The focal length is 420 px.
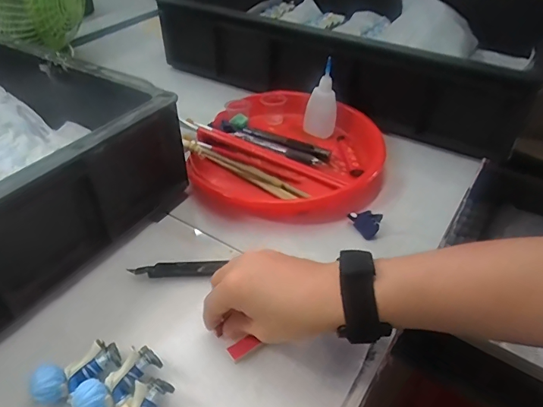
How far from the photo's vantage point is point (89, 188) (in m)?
0.381

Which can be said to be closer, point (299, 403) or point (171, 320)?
point (299, 403)

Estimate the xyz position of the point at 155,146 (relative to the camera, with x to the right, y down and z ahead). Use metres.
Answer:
(-0.122, -0.061, 0.449)

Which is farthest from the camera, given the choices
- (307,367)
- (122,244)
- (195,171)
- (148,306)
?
(195,171)

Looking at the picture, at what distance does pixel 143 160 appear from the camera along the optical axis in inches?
17.32

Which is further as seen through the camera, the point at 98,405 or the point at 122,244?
the point at 122,244

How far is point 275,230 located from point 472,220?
47.5 cm

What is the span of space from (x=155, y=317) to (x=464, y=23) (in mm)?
746

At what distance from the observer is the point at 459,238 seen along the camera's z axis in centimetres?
74.6

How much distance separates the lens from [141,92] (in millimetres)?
439

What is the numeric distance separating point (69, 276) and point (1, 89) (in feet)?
1.182

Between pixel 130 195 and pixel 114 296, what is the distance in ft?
0.340

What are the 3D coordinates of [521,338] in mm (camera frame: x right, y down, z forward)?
(166, 90, 282)

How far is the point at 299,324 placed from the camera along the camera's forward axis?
29.1 cm

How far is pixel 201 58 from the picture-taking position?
2.375ft

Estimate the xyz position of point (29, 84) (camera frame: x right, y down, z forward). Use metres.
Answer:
(-0.320, -0.157, 0.563)

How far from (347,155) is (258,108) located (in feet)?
0.489

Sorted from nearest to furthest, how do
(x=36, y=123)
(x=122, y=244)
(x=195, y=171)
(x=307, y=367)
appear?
(x=307, y=367) < (x=122, y=244) < (x=195, y=171) < (x=36, y=123)

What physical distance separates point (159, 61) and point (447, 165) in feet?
1.723

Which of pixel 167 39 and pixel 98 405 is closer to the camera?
pixel 98 405

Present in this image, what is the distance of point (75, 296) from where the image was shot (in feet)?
1.281

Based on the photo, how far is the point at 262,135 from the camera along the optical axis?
0.577 m

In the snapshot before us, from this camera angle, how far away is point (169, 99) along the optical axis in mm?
416
